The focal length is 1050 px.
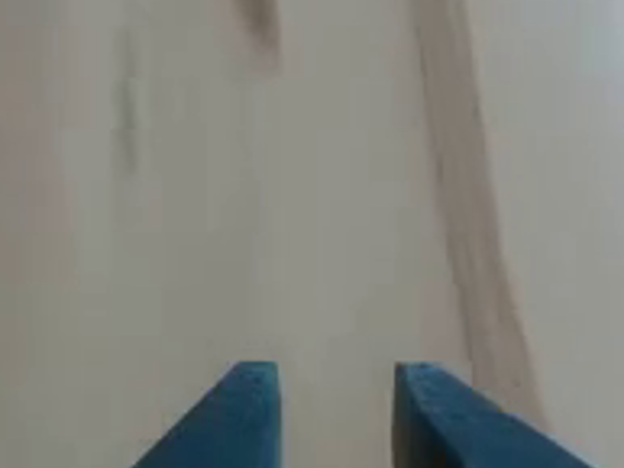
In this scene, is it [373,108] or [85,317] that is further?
[373,108]

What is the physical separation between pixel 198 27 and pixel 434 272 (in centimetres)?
7.0

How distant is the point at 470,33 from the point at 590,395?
82mm

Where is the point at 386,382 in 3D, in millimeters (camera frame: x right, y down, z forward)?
(14, 29, 205)

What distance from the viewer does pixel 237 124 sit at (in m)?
0.21

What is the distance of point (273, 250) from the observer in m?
0.21

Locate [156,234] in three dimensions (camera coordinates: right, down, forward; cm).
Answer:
(-3.0, 0.0, 20.1)

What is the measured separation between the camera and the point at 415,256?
8.47 inches

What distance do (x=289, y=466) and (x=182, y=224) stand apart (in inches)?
1.97

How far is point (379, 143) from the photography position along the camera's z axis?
0.725ft

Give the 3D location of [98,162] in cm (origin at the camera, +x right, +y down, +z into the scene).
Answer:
(-4.1, -1.4, 20.2)

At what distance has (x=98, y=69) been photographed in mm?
209

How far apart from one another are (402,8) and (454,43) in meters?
0.01

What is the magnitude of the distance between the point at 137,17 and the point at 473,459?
155mm

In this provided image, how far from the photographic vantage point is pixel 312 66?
0.729ft

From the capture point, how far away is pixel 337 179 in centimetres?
21.6

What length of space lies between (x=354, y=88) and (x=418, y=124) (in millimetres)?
16

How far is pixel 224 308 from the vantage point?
20.0 cm

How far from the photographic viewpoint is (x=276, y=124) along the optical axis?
216 mm
